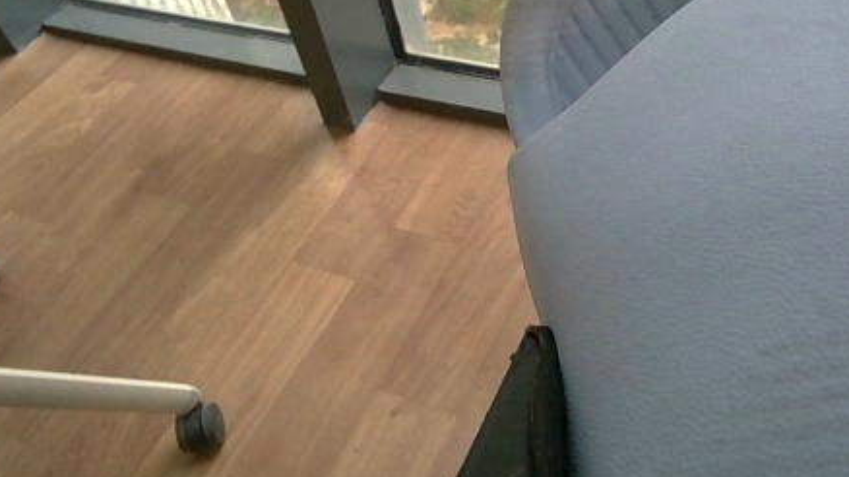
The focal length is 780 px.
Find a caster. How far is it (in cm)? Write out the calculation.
Position in the image: (202, 427)
Edges: (175, 429), (225, 429)
Size in pixels = 225 − 175 = 50 px
True size ≈ 5.3 cm
Depth = focal length × true size / size in pixels = 780 × 5.3 / 50 = 82.7 cm
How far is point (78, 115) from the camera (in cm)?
137.4
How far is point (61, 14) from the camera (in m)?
1.610
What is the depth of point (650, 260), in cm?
7.8
